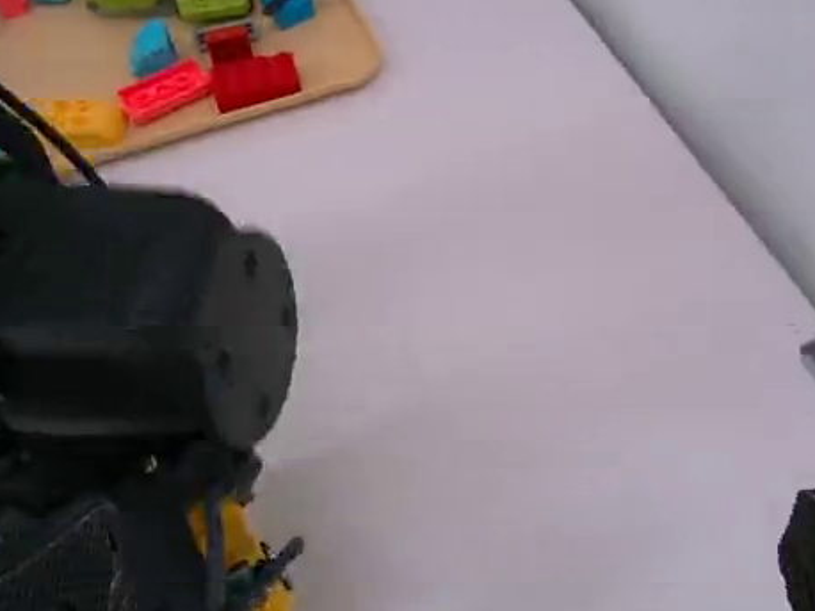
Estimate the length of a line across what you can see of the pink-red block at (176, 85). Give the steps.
True size ≈ 6.5 cm
Edge pixels: (125, 110), (206, 71)
Apparent size = √((206 - 125)² + (110 - 71)²) = 90 px
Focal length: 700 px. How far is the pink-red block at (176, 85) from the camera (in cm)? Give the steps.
Distance from the camera = focal length · true size / apparent size = 700 · 6.5 / 90 = 50.6 cm
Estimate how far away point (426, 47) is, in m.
0.573
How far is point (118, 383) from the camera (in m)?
0.160
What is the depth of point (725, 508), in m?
0.392
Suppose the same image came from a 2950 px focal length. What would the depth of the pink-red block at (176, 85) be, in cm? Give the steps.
Distance from the camera = focal length · true size / apparent size = 2950 · 6.5 / 90 = 213.1 cm
